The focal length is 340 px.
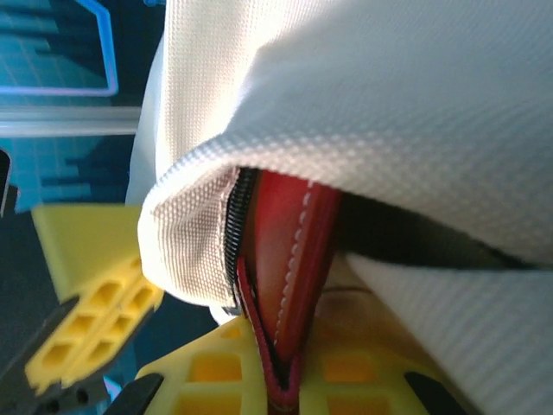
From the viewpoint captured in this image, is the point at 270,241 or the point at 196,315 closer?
the point at 270,241

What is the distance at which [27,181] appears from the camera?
2.181ft

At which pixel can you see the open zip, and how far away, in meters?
[235,229], 0.090 meters

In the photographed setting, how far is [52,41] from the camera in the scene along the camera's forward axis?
1.692ft

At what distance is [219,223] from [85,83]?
67.7cm

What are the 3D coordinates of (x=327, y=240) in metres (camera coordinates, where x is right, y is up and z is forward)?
(0.009, -0.005, 0.061)

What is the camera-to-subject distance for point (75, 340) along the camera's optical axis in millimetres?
109

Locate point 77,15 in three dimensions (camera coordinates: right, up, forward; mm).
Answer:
(-288, 280, 481)

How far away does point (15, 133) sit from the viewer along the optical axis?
0.67 metres

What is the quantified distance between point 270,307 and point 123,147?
76.9 cm

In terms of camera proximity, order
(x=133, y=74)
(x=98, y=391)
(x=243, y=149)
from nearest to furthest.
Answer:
(x=243, y=149)
(x=98, y=391)
(x=133, y=74)

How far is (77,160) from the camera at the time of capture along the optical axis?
704 mm

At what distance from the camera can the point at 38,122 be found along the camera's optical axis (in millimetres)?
678

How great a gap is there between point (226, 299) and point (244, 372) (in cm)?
4.2

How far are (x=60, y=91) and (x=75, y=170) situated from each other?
0.516 ft

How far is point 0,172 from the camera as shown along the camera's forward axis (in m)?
0.16

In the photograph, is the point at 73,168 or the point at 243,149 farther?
the point at 73,168

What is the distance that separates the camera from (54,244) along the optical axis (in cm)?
10.1
